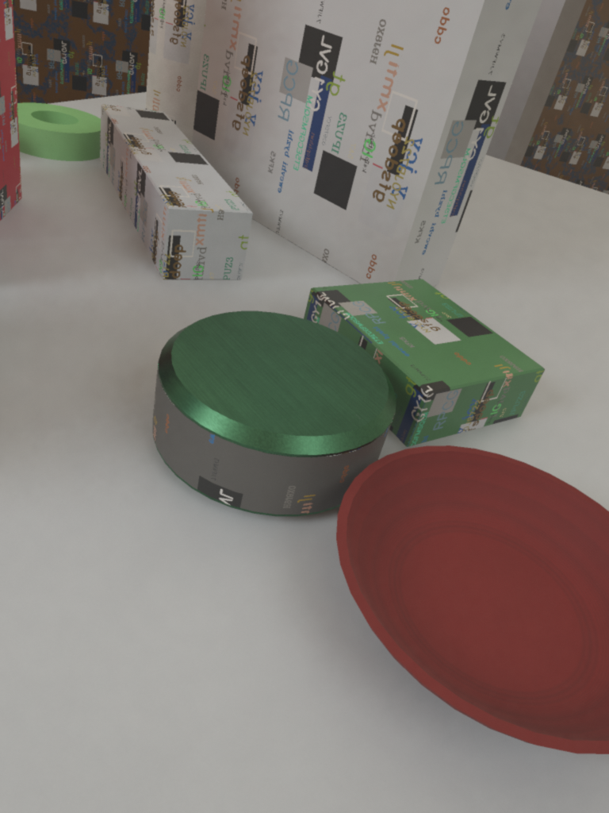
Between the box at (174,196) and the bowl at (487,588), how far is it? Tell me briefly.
Estimated: 23.8 centimeters.
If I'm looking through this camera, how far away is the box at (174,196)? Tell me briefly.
Looks like 32.1 centimeters.
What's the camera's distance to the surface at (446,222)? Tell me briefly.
Roughly 36.7 centimeters.
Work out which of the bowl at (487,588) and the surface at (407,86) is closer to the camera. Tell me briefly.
The bowl at (487,588).
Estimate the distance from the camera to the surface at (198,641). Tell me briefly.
Close to 16.9 centimeters.
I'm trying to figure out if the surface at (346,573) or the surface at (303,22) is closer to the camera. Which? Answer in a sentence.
That's the surface at (346,573).
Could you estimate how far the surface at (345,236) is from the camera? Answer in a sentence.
Its depth is about 37.7 centimeters.
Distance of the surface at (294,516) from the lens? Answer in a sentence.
The surface at (294,516) sits about 21.4 centimeters away.
